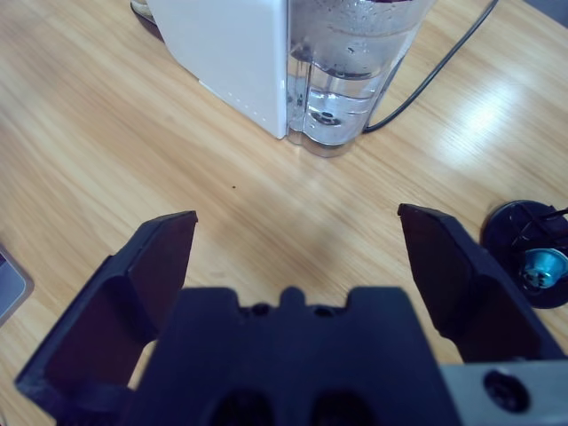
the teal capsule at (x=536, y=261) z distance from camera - 0.231 metres.
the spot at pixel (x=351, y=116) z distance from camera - 0.232 metres.
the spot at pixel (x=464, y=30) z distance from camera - 0.344 metres.
